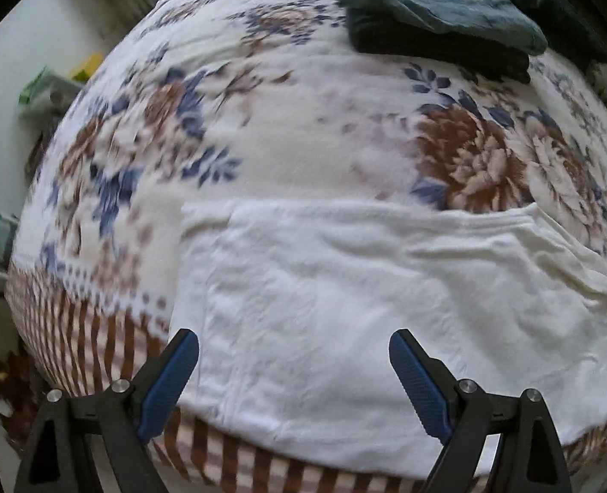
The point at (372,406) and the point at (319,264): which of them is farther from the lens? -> The point at (319,264).
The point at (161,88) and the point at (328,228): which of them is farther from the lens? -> The point at (161,88).
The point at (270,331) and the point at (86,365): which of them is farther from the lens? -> The point at (86,365).
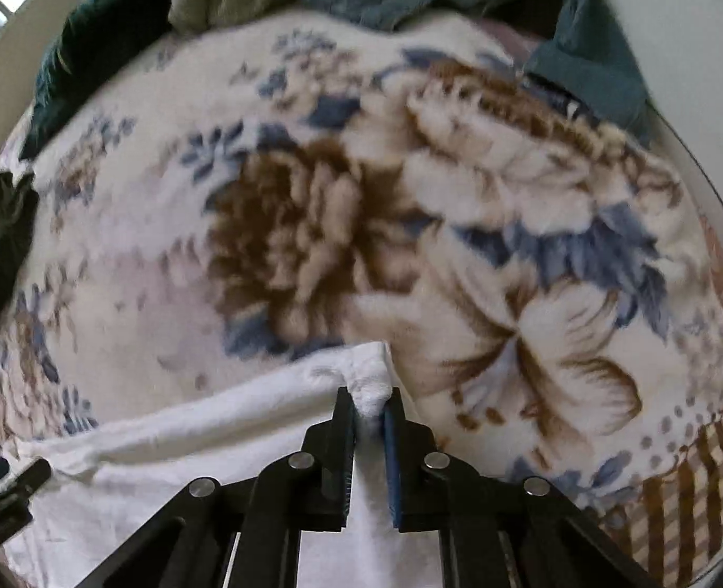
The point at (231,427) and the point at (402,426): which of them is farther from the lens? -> The point at (231,427).
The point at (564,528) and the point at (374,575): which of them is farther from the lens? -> The point at (374,575).
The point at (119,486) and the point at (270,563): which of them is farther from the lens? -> The point at (119,486).
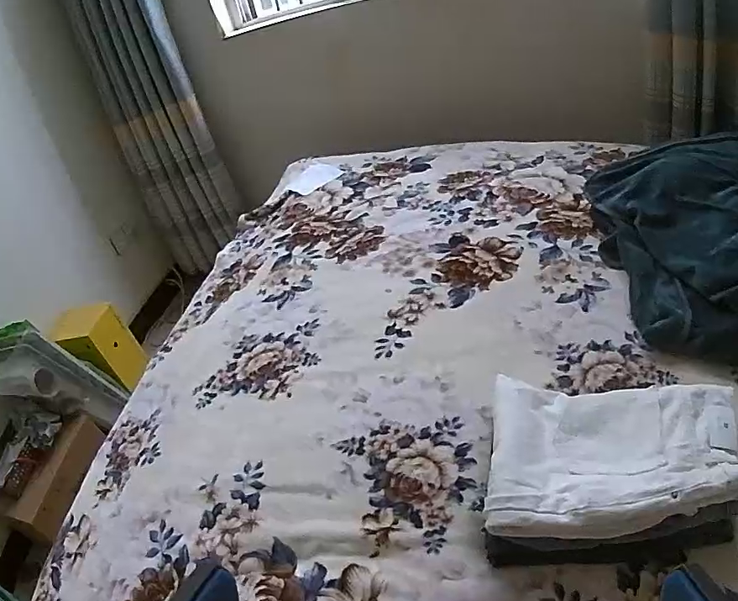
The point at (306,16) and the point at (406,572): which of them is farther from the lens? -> The point at (306,16).
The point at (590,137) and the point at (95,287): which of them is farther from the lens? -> The point at (95,287).
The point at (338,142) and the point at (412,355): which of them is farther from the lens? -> The point at (338,142).
